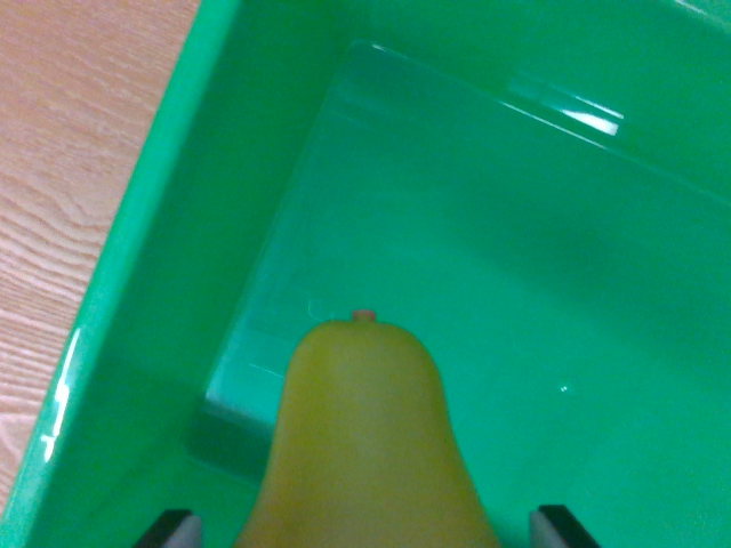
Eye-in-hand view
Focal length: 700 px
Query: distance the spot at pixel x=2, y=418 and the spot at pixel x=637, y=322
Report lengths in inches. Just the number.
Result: 13.0
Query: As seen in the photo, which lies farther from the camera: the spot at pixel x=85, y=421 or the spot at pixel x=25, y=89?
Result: spot at pixel x=25, y=89
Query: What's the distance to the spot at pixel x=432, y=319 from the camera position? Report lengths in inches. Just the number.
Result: 14.0
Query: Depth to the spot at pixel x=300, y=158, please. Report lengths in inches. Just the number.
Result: 13.6
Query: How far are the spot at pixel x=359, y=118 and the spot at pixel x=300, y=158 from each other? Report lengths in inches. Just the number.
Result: 1.4
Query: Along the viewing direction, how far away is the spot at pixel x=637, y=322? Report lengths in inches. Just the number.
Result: 13.9
